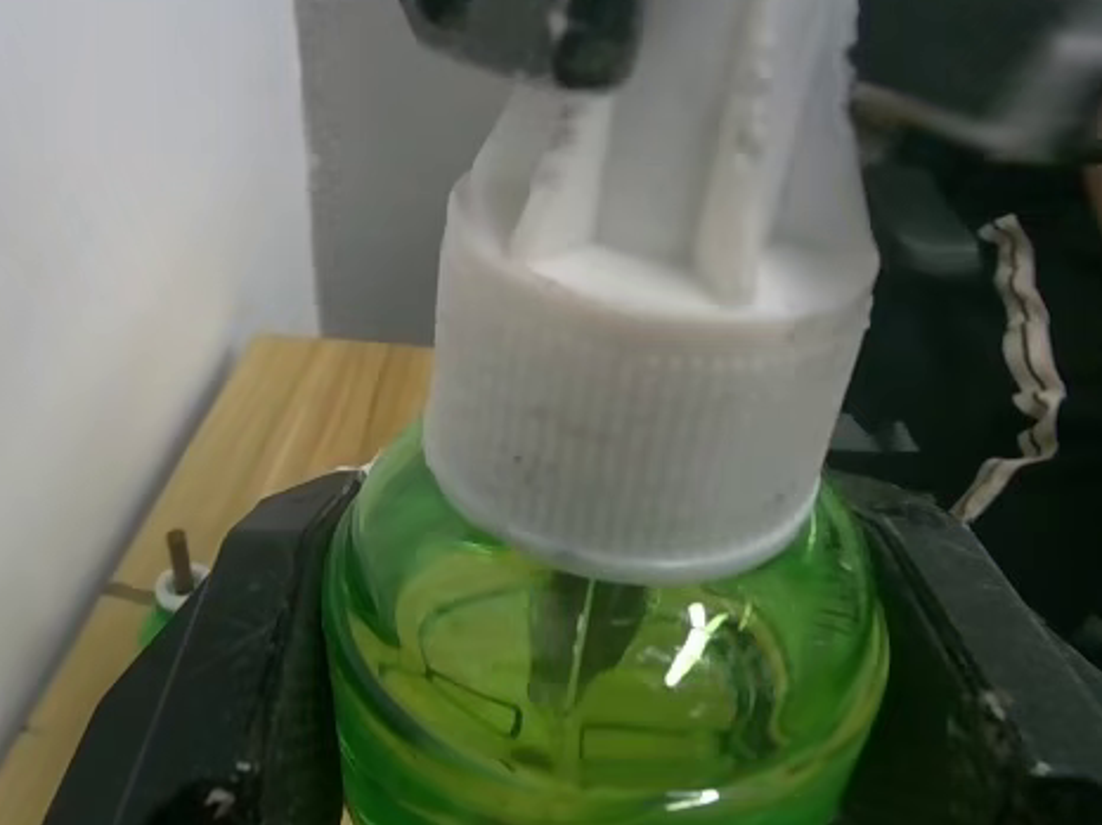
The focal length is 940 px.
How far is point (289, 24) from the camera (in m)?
0.633
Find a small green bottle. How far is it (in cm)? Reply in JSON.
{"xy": [542, 797], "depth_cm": 6.2}
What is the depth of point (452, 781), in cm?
6.4
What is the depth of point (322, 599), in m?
0.070
